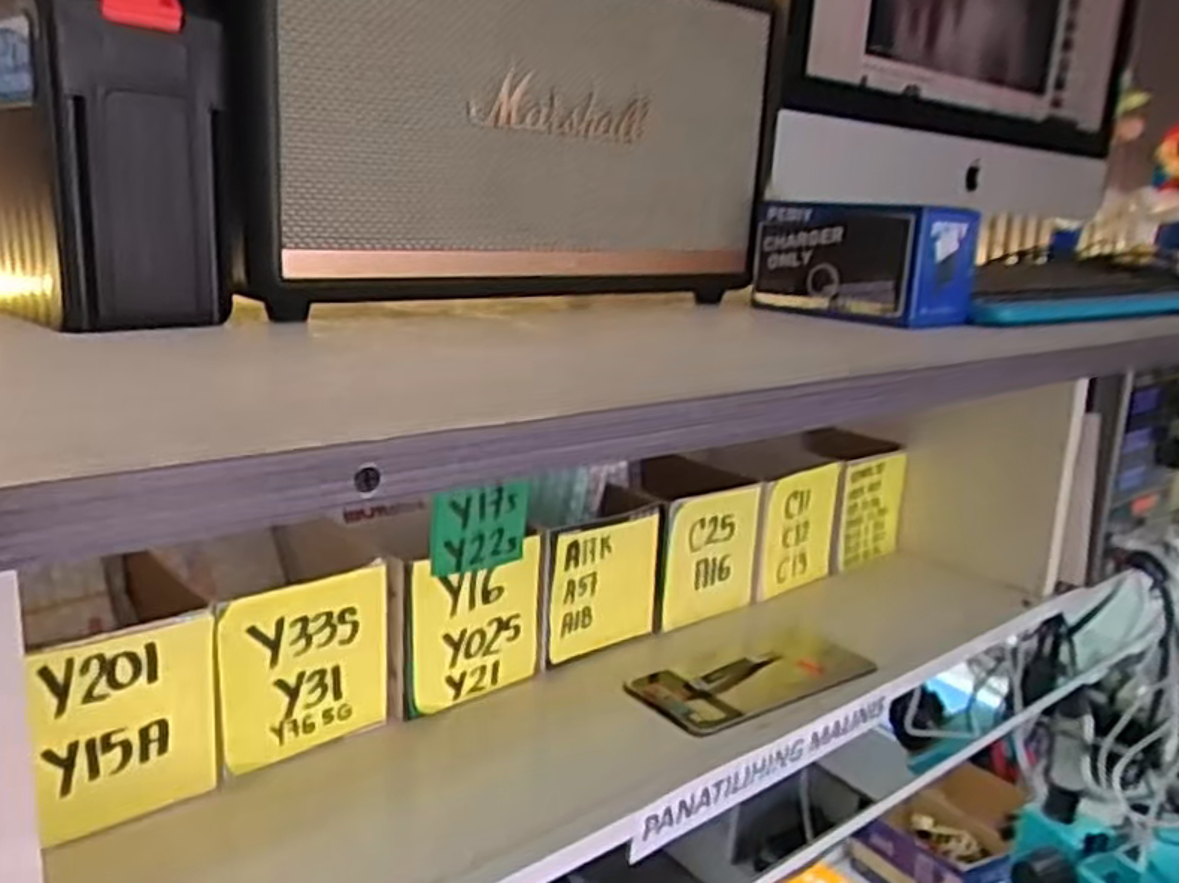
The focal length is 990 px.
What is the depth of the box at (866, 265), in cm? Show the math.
Edges: (755, 252), (975, 271)
Real size ≈ 13.5 cm
Size in pixels = √((975 − 755)² + (271 − 252)²) = 221 px
Distance = focal length × real size / size in pixels = 990 × 13.5 / 221 = 60.5 cm
